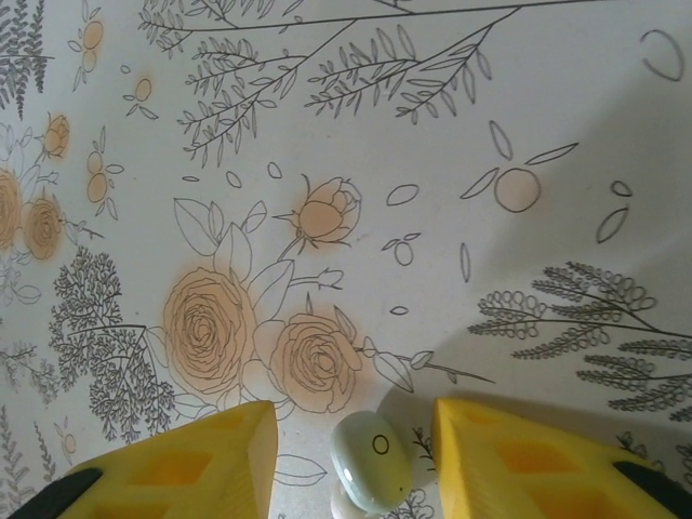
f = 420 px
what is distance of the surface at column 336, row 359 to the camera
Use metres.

About 0.11 metres

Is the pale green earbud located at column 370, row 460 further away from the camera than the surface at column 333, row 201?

No

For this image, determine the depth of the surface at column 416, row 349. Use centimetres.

About 10 centimetres

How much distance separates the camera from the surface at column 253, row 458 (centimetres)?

About 7 centimetres

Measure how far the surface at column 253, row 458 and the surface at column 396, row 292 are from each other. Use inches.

About 2 inches

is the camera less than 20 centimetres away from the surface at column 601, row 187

Yes

